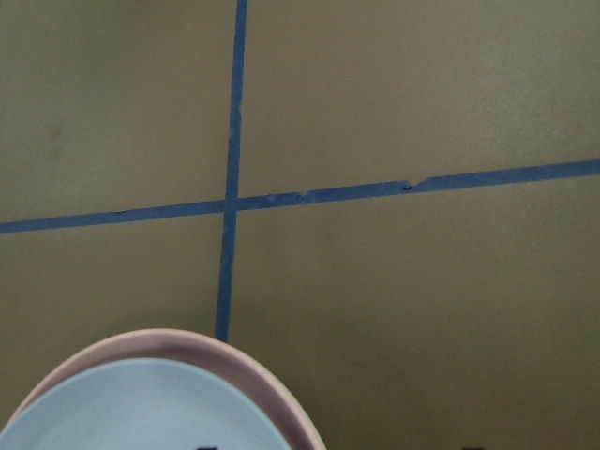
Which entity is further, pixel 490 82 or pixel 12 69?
pixel 12 69

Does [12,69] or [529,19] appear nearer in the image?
[529,19]

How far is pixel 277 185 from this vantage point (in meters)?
0.313

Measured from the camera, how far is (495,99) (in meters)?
0.294

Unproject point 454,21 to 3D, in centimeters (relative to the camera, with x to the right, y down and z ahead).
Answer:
(11.4, -15.1, 32.4)

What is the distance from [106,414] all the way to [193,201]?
0.500 ft

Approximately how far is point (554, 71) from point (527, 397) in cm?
20.9

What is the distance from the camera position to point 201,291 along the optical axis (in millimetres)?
299

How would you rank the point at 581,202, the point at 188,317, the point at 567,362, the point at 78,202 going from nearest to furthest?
the point at 567,362 → the point at 581,202 → the point at 188,317 → the point at 78,202

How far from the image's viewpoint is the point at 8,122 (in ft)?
1.345

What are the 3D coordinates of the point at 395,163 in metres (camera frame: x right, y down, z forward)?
(0.064, -0.041, 0.296)

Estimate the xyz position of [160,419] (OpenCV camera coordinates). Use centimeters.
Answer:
(-8.4, 11.7, 25.9)

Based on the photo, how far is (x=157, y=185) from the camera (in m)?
0.340

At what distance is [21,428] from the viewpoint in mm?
255

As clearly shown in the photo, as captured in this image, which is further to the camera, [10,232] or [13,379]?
[10,232]

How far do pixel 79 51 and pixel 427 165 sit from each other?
1.153ft

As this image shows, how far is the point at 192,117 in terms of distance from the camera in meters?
0.355

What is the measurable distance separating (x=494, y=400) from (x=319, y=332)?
104 millimetres

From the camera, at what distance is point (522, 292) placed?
0.249 m

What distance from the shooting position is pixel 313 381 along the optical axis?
26.1 centimetres

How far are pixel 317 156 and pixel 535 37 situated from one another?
172 millimetres

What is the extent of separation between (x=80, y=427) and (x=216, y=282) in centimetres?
11.7

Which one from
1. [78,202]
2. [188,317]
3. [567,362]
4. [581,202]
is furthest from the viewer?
[78,202]
